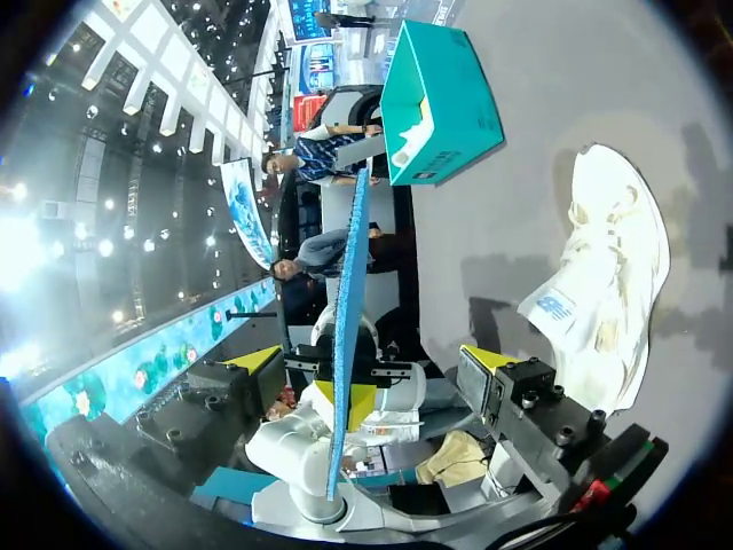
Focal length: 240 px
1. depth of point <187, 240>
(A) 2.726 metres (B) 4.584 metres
(B)
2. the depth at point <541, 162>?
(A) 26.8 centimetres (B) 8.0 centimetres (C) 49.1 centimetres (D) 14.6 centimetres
(A)
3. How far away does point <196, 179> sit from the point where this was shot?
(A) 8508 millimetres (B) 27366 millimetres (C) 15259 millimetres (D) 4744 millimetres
(D)
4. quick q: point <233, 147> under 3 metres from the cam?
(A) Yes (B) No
(B)
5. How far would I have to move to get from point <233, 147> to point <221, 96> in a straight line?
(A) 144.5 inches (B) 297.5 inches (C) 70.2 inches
(C)
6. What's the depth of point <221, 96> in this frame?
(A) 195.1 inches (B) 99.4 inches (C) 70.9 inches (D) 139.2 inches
(A)
